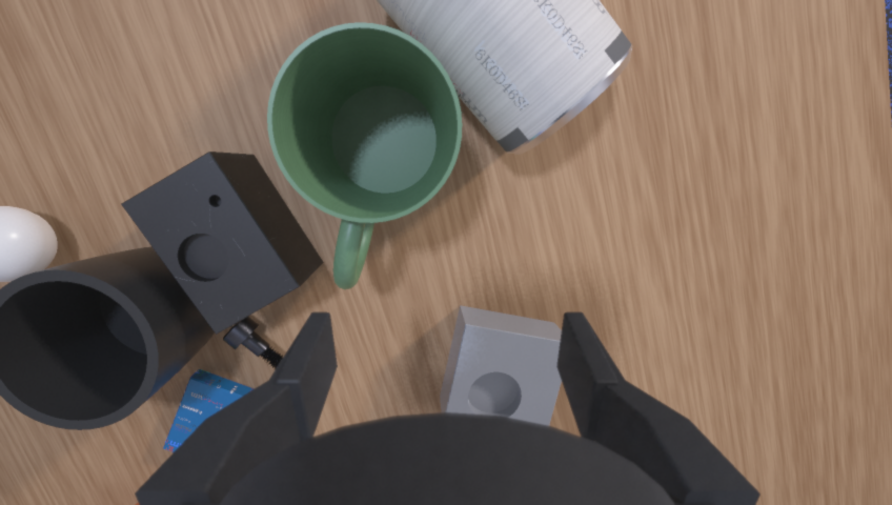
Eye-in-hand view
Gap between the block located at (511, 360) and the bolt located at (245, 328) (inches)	4
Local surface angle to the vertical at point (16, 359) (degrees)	1
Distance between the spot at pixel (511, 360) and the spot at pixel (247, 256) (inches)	6
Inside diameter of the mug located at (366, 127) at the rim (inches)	3
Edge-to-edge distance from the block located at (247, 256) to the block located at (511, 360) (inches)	3
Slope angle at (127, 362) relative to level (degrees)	87
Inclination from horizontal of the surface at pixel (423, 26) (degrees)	62
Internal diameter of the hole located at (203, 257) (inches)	1
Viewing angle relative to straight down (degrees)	12
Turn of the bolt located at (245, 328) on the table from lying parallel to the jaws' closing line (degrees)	45
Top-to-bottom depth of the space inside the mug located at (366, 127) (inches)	3
